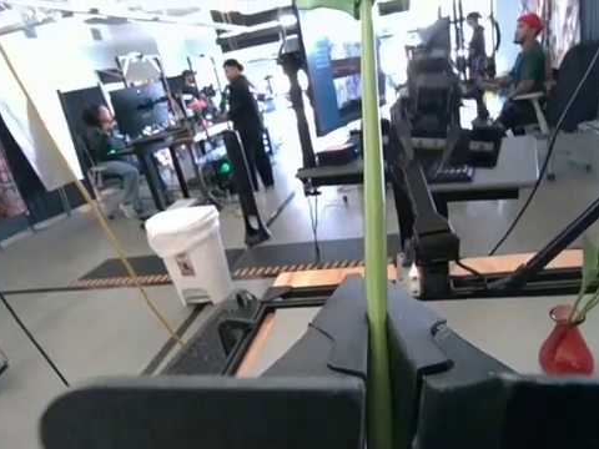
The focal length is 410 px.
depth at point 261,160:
4.23 meters.
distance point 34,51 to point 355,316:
6.20 meters.
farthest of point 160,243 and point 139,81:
Point 139,81.
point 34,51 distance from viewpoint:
5.01 meters.
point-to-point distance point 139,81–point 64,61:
1.14 meters.
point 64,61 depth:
5.16 meters.
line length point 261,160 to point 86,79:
2.75 meters.
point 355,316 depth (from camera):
0.08 meters.
